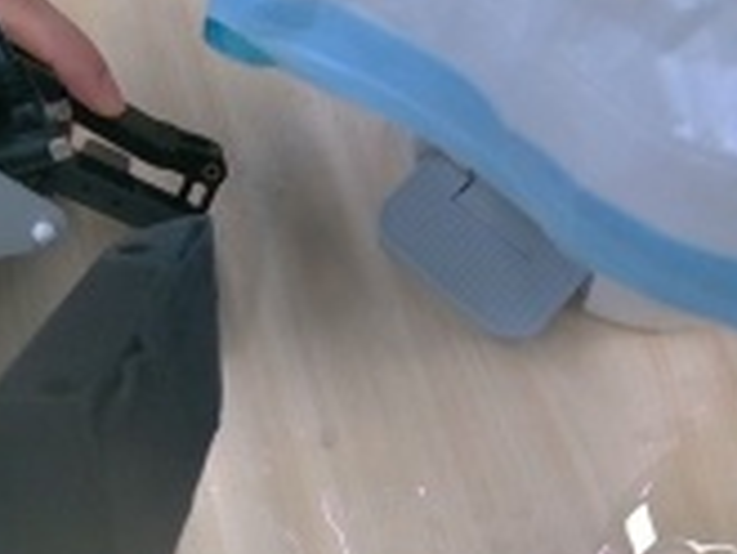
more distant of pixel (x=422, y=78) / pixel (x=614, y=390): pixel (x=614, y=390)
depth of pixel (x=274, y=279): 35cm
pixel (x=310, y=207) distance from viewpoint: 36cm
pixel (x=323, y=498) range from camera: 33cm
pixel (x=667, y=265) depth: 17cm
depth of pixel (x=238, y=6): 21cm
